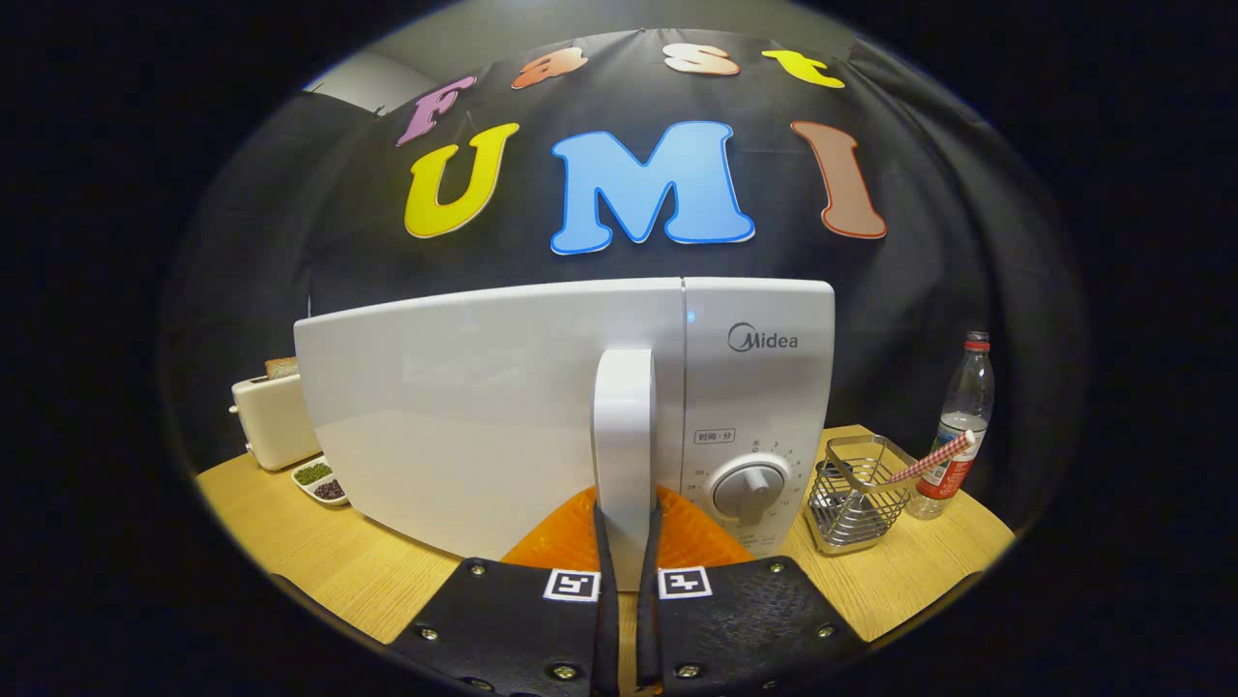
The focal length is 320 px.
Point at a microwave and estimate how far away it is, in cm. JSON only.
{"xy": [571, 407], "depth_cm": 13.0}
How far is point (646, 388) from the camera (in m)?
0.107
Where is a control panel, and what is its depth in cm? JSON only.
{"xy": [759, 426], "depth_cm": 12.8}
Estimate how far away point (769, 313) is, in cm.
11.8
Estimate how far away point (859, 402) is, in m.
0.452
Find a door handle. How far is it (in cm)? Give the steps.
Location: (624, 436)
Opposite edges: (594, 469), (651, 470)
Apparent size = sqrt((651 - 594)^2 + (470 - 469)^2) = 57 px
Physical size ≈ 2.0 cm
Distance = focal length * physical size / apparent size = 320 * 2.0 / 57 = 11.2 cm
